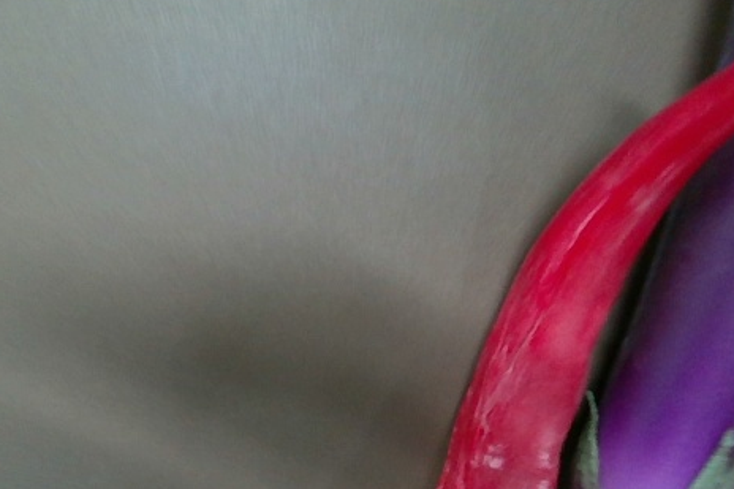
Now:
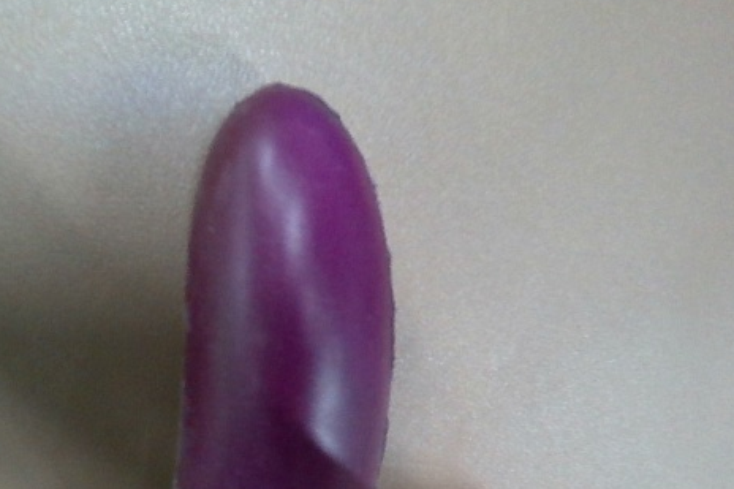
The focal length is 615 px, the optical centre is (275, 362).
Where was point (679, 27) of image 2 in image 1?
out of view
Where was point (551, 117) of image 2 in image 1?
out of view
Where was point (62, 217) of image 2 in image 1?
out of view
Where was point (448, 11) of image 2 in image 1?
out of view
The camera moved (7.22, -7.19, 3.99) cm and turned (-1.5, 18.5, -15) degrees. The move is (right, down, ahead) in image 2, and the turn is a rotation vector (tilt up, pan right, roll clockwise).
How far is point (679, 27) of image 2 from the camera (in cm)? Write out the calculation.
Match in image 1: out of view, so can't triangulate
Estimated depth ≈ 13.3 cm
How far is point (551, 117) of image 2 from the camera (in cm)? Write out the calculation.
Match in image 1: out of view, so can't triangulate
Estimated depth ≈ 13.4 cm
